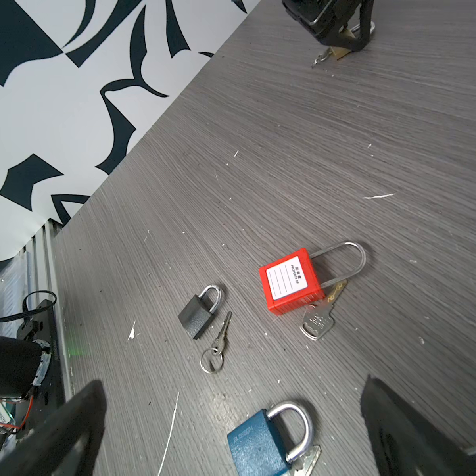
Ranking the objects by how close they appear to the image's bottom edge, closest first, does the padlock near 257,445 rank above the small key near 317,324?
Yes

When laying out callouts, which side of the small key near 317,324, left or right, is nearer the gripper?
Left

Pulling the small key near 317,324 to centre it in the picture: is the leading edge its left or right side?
Left

